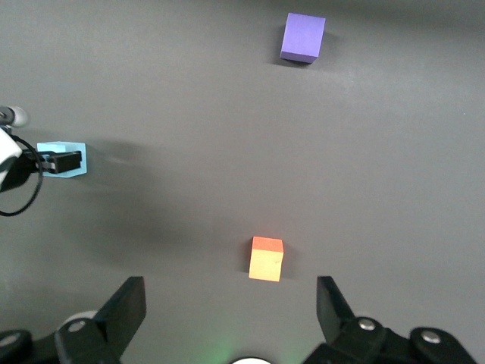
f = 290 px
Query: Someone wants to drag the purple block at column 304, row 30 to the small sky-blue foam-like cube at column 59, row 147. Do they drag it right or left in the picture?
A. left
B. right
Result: A
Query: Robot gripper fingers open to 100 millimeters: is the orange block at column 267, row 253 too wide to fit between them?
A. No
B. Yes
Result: A
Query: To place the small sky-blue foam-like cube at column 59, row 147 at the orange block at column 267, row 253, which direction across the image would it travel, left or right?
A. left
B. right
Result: B
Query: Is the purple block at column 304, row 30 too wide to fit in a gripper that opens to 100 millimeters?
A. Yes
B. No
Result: B
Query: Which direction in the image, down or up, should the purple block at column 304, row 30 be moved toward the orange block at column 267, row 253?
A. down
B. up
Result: A
